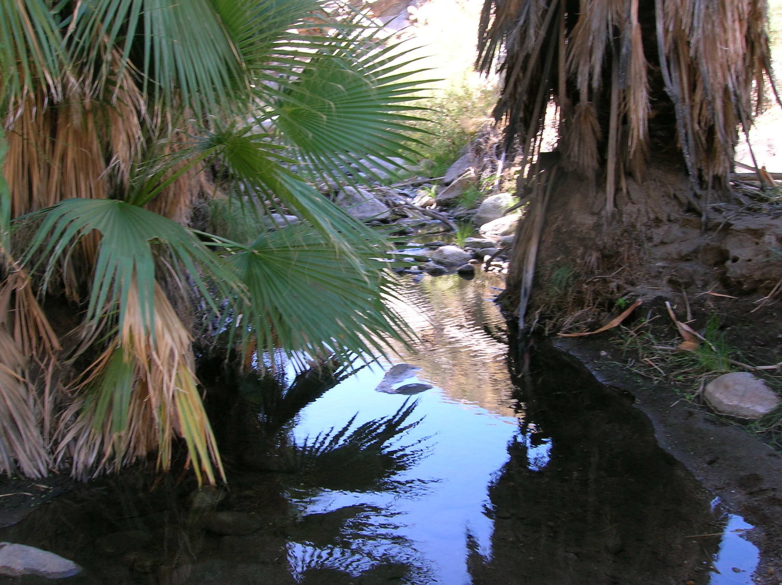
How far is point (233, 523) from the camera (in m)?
2.730
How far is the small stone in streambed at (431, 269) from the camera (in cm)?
789.5
